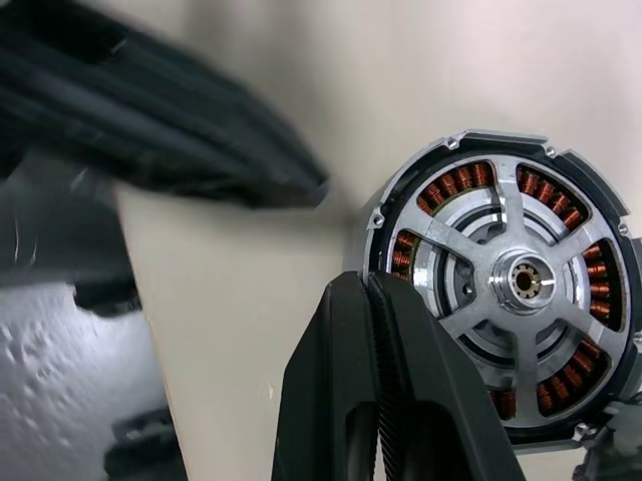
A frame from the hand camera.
* **sensor-to-spoked rotor seen at 524,280 distance:** 11 centimeters
* **nearer the camera, the motor housing seen at 480,143 or pixel 328,73:** the motor housing seen at 480,143
* **measured distance the motor housing seen at 480,143 to the spoked rotor seen at 524,280:** 4 centimeters
* **camera proximity pixel 290,411 vs pixel 340,251:** pixel 290,411
* **sensor-to-pixel 521,440 distance:** 10 centimeters
